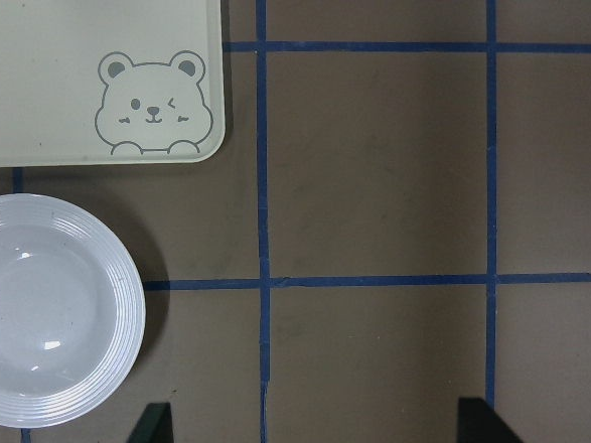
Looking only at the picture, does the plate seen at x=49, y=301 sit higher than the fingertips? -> yes
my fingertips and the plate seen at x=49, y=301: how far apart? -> 0.388 meters
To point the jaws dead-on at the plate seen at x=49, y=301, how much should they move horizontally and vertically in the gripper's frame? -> left by 0.239 meters, then down by 0.036 meters
